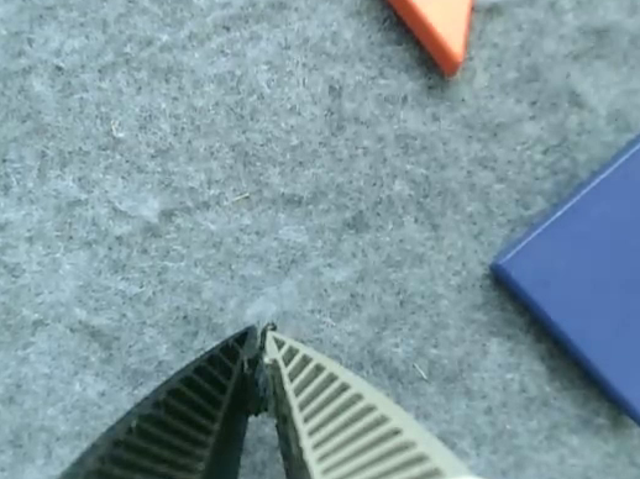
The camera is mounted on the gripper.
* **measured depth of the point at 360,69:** 136 mm
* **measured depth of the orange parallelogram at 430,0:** 126 mm
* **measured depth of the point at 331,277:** 133 mm
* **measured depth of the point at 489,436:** 127 mm
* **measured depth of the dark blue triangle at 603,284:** 120 mm
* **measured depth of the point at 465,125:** 134 mm
